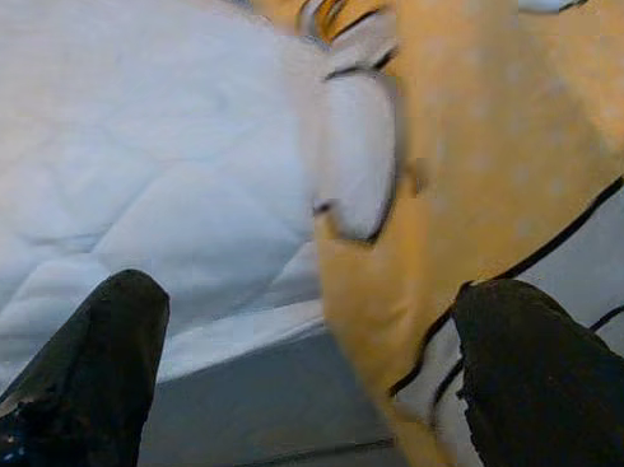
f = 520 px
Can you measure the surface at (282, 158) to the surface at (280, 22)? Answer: 18.0 centimetres.
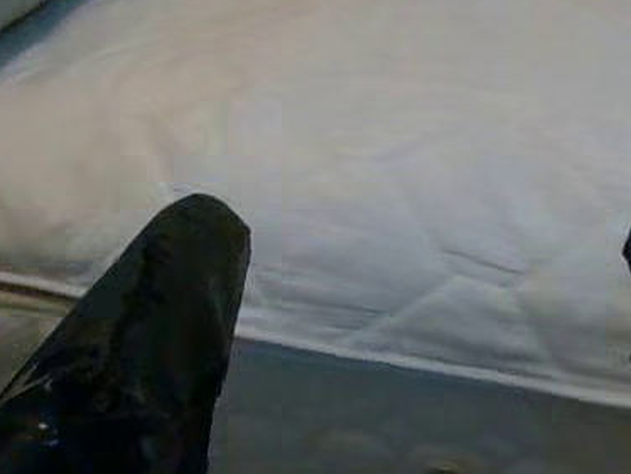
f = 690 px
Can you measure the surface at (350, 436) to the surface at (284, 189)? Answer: 16.5 centimetres.
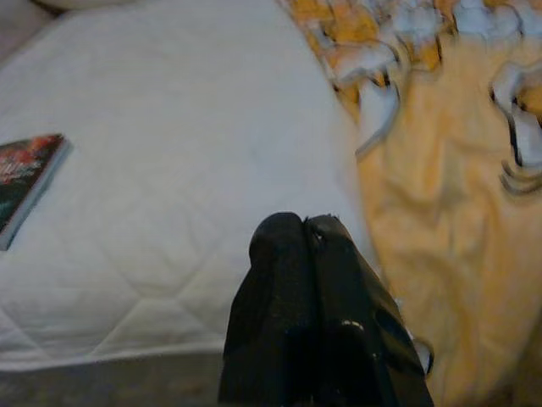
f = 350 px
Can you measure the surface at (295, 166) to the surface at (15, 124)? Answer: 52.4 centimetres.
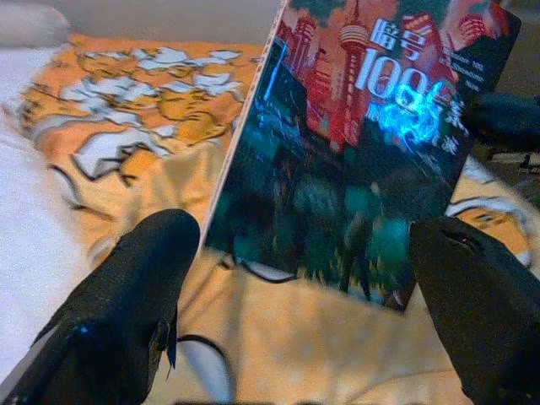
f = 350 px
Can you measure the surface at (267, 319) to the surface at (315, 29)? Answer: 26.3 centimetres.
